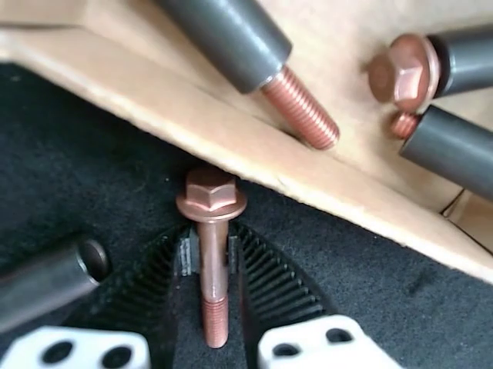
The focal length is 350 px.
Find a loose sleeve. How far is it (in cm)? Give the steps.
Position in the image: (46, 280)
Edges: (35, 256), (60, 307)
Apparent size = sqrt((60 - 35)^2 + (307 - 256)^2) = 57 px
Physical size ≈ 2.0 cm
Depth = focal length * physical size / apparent size = 350 * 2.0 / 57 = 12.3 cm
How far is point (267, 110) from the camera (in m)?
0.116
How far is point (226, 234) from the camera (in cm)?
11.7
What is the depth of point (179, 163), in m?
0.117
